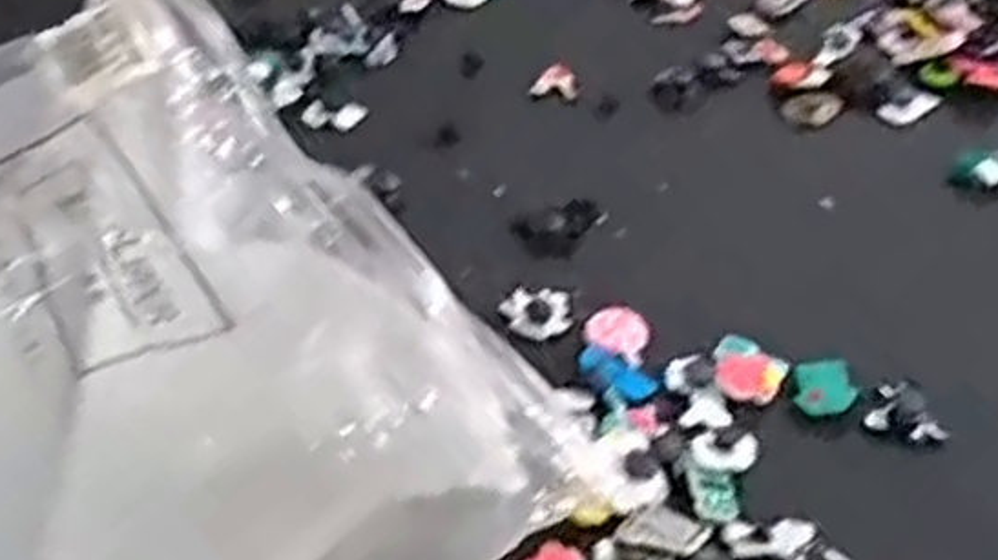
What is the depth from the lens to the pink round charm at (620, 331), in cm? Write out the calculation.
Opposite edges: (587, 319), (648, 345)
Actual span parallel to the image plane ≈ 2.6 cm
Span in pixels = √((648 − 587)² + (345 − 319)²) = 66 px
Focal length ≈ 1230 px
Distance from the camera = focal length × actual span / span in pixels = 1230 × 2.6 / 66 = 48.5 cm
